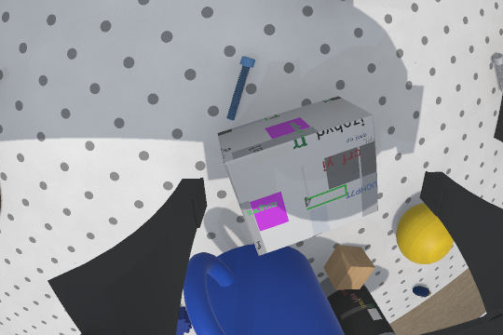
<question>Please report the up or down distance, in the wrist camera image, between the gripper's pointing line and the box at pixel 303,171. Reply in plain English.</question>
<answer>About 4 mm up.</answer>
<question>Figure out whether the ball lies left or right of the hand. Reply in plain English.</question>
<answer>Right, no doubt.</answer>
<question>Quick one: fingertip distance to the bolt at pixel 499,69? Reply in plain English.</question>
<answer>Something like 167 mm.</answer>
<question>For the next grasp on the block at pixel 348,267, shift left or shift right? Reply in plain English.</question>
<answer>Right, judging by the image.</answer>
